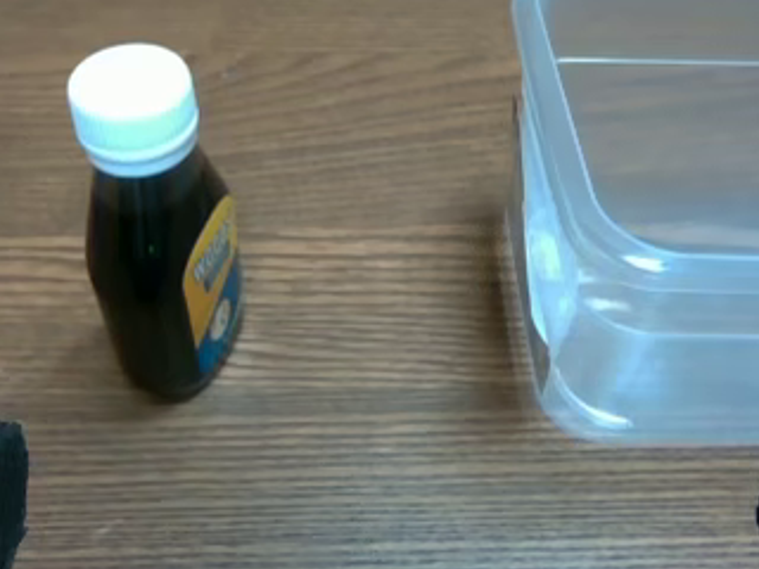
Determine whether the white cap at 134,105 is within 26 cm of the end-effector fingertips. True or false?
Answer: true
